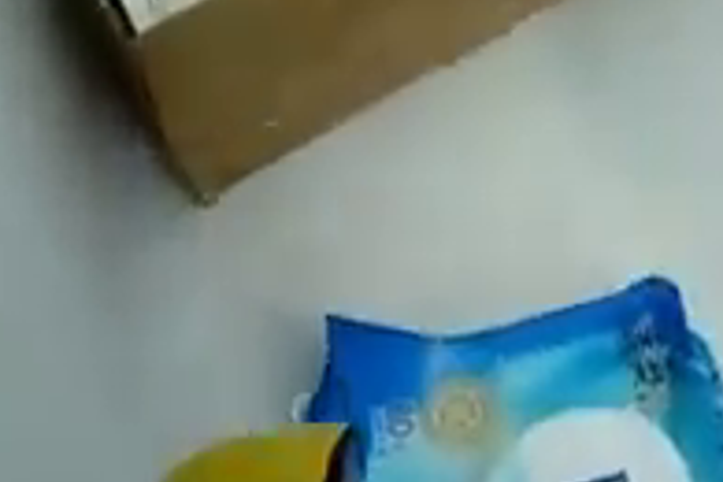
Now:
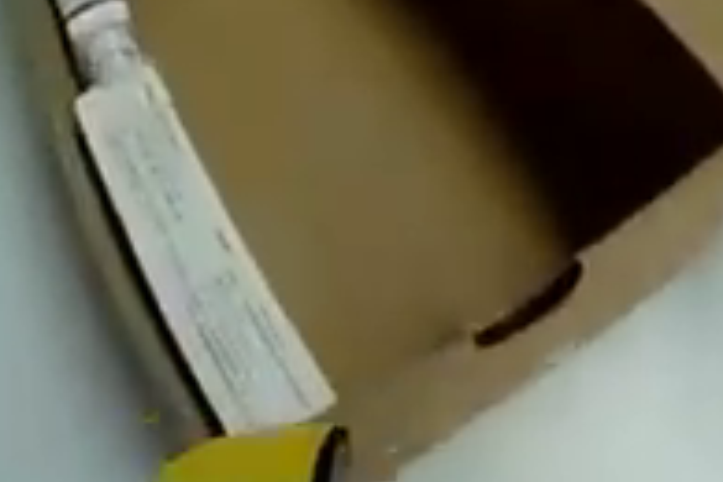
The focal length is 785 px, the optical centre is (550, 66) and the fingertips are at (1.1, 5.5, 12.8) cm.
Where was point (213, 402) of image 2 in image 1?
[134, 18]
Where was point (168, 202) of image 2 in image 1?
out of view
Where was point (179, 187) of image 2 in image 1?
out of view
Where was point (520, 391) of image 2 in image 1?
[403, 91]
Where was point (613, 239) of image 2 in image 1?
out of view
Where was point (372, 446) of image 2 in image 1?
[252, 119]
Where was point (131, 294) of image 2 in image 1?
out of view
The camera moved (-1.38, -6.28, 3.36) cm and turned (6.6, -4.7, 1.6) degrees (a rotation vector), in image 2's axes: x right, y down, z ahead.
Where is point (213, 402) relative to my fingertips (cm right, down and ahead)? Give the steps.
Same point in image 1: (134, 18)
Lens distortion: too large to triangulate
Estimated depth ~ 15.4 cm
Right of the camera ~ -7.6 cm
Down from the camera ~ 7.6 cm
Offset = (right, down, depth) - fingertips = (-7.6, 7.6, 15.4) - (1.1, 5.5, 12.8) = (-8.7, 2.1, 2.6) cm
Between the fingers? no
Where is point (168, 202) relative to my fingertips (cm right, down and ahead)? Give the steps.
Same point in image 1: out of view, so can't triangulate
Estimated depth ~ 18.4 cm
Right of the camera ~ -9.9 cm
Down from the camera ~ 3.5 cm
Offset = (right, down, depth) - fingertips = (-9.9, 3.5, 18.4) - (1.1, 5.5, 12.8) = (-11.0, -2.0, 5.6) cm
Between the fingers? no
